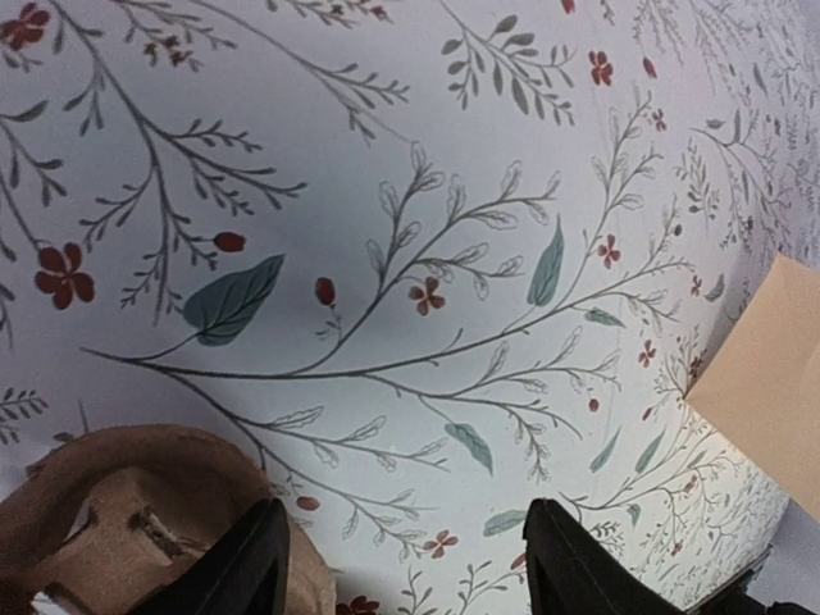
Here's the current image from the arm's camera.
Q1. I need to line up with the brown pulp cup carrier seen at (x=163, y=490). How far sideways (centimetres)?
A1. My estimate is 7.4 centimetres to the left.

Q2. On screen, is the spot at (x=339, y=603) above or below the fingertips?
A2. In the picture, the spot at (x=339, y=603) is below the fingertips.

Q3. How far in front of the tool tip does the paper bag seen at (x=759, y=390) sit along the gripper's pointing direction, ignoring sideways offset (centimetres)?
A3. I'd say 7.8 centimetres.

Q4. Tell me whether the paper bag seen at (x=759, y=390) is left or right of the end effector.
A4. Pretty sure it's right.

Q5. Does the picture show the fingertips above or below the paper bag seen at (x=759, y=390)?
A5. The fingertips appear below the paper bag seen at (x=759, y=390) in the picture.

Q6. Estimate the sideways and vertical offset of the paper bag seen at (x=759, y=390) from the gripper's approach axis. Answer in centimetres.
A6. The gripper should go 18.8 centimetres to the right and 3.2 centimetres down.

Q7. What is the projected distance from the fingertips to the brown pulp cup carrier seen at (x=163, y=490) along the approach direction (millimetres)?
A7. Approx. 13 millimetres.

